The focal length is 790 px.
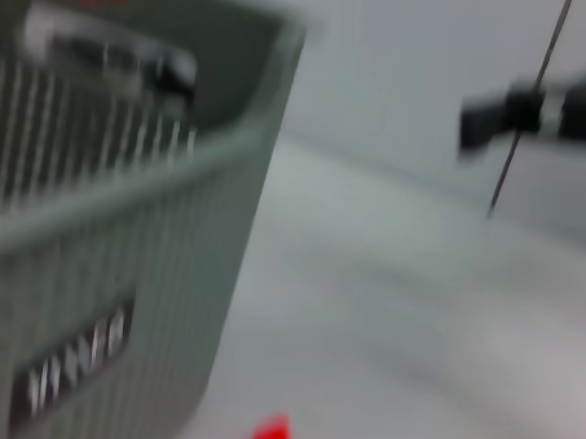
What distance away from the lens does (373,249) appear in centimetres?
68.2

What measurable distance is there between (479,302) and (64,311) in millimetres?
471

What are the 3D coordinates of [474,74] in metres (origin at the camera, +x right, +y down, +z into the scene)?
(0.199, -0.161, 0.872)

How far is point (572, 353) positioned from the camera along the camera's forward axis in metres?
0.599

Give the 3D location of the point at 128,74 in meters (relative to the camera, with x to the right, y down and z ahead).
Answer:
(-0.116, -0.103, 0.551)

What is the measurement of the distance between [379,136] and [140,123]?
0.537 m

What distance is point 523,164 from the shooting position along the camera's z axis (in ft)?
2.873

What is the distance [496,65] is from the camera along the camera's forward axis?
0.862 m

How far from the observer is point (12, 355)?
0.205 metres

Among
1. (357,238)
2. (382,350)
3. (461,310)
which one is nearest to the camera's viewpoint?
(382,350)

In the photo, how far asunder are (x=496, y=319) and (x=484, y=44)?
1.198 ft

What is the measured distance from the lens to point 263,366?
1.522 ft

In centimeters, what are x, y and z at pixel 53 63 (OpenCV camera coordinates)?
(-13.3, -8.7, 43.3)

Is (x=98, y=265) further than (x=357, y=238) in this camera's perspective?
No

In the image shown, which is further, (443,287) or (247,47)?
(443,287)

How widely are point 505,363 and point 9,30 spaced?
385 millimetres

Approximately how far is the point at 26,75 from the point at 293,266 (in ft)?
0.832

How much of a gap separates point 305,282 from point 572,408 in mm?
198

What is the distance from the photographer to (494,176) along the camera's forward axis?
0.892m

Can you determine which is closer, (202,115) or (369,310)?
(202,115)

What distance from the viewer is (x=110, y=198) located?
0.684 feet

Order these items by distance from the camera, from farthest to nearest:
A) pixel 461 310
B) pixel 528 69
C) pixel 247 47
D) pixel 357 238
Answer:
pixel 528 69 > pixel 357 238 > pixel 461 310 > pixel 247 47

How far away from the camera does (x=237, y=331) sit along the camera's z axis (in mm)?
494
